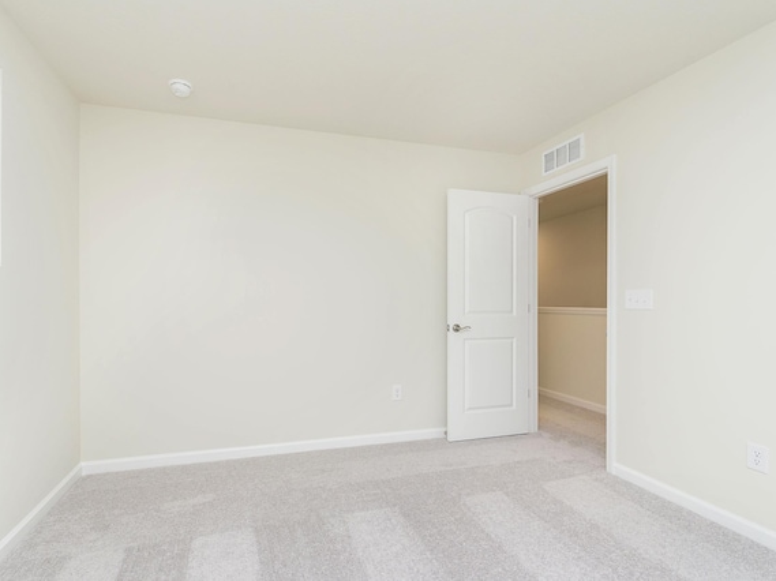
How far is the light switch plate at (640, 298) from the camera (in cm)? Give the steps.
Edge pixels: (624, 299), (653, 299)
Physical size ≈ 17.8 cm
Size in the image = 653 − 624 = 29 px
Focal length ≈ 390 px
Depth = focal length × physical size ÷ size in the image = 390 × 17.8 ÷ 29 = 239.4 cm
